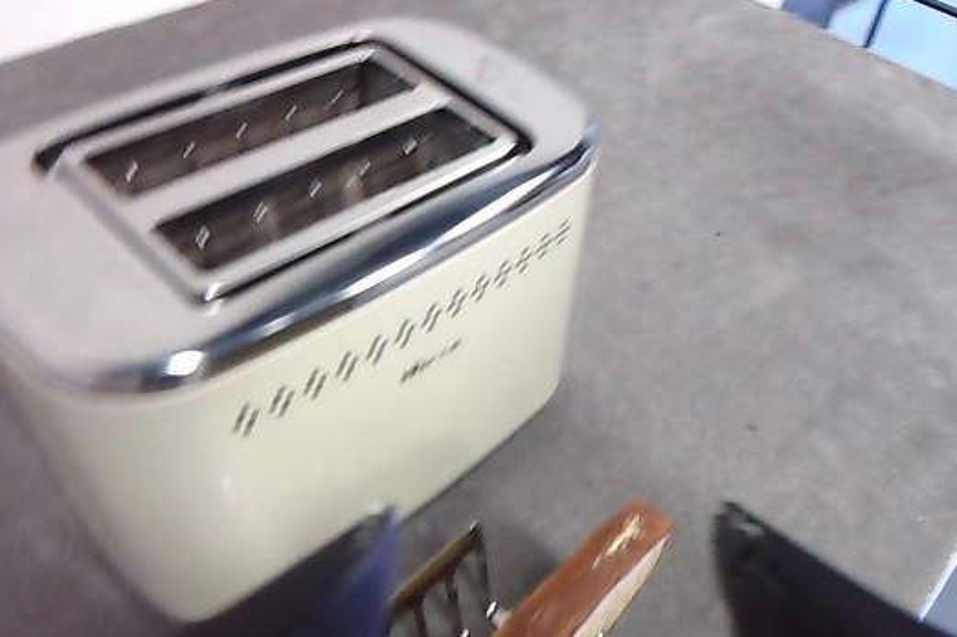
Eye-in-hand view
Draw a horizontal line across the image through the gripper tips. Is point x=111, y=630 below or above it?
below
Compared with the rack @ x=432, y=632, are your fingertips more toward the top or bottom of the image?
top
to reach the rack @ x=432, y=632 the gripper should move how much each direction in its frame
0.058 meters left, 0.181 meters down, 0.206 meters forward
